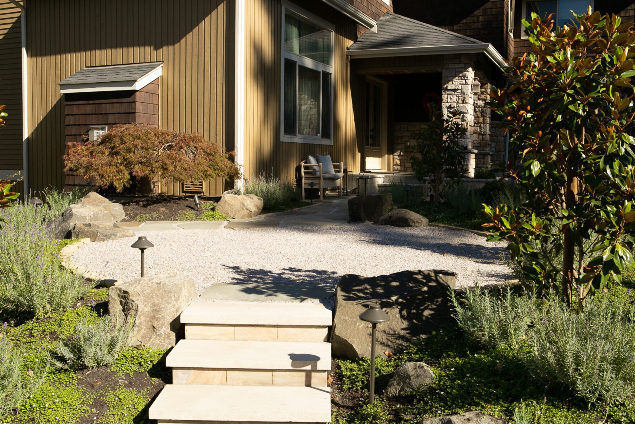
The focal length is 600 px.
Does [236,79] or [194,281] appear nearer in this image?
[194,281]

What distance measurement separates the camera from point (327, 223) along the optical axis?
8.36 metres

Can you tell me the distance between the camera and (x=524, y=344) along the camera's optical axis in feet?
11.6

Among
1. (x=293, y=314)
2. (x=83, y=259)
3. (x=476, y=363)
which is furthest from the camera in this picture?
(x=83, y=259)

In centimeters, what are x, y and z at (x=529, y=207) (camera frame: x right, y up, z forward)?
(134, 3, 379)

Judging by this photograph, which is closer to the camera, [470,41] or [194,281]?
[194,281]

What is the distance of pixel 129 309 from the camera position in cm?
408

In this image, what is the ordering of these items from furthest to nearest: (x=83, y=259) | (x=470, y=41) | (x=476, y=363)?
(x=470, y=41) > (x=83, y=259) > (x=476, y=363)

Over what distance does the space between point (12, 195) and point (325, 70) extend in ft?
29.7

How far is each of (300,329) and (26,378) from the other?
1.73 metres

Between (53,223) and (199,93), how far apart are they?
4656mm

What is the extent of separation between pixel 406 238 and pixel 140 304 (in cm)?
400

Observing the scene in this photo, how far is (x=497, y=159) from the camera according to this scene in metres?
15.6

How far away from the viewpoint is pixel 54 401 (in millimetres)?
3507

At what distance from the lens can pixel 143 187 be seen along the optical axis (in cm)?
1015

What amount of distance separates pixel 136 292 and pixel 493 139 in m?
13.3

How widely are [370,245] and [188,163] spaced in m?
3.49

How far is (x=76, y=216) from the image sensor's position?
7.43m

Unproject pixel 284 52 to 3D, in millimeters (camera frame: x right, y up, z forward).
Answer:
(-614, 2933, 10971)

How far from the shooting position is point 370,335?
4.03 m

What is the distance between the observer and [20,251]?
4.67 metres

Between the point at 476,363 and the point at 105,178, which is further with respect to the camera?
the point at 105,178

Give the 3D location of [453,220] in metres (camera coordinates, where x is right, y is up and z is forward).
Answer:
(1.90, -0.11, 8.39)
